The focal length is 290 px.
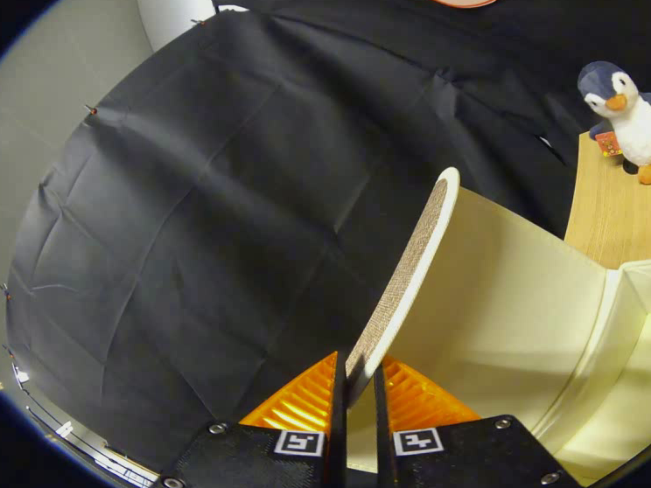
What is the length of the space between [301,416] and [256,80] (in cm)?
97.4

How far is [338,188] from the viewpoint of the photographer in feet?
2.312

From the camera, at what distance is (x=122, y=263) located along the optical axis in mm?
645

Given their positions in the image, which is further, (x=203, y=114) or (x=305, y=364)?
(x=203, y=114)

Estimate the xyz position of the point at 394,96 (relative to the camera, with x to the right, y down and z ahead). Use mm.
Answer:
(188, -496, 720)

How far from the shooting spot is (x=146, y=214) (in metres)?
0.670

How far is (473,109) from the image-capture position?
659mm

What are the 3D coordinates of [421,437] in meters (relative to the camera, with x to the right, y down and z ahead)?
(0.025, 0.066, 0.062)

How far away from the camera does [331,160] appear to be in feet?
2.348

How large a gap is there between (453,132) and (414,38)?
1.158 ft

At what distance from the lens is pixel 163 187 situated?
68.7cm

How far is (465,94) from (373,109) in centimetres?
27.9

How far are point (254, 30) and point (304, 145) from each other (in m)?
0.639

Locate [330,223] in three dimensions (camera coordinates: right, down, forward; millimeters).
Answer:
(11, -57, 689)

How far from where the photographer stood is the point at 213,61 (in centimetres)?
76.6

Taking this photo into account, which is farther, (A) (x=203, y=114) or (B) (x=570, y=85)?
(A) (x=203, y=114)

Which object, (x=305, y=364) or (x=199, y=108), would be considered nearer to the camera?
(x=305, y=364)

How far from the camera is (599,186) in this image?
1.078 feet

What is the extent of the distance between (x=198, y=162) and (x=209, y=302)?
16.54 inches

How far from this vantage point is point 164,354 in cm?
61.0

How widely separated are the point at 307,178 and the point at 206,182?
266 mm
